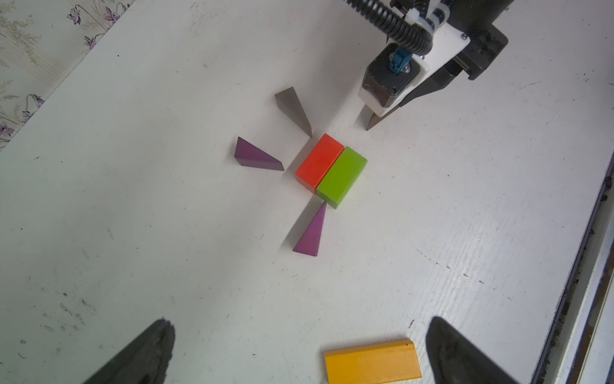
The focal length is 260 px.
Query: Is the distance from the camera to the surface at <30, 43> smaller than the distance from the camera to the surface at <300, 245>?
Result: no
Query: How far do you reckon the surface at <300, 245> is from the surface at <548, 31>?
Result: Somewhere around 432 millimetres.
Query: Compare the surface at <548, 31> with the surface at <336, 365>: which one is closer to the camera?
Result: Should be the surface at <336, 365>.
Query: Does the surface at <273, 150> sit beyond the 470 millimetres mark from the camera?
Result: no
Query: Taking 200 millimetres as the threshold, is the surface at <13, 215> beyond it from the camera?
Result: yes
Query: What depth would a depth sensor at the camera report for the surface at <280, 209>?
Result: 317 millimetres or so.
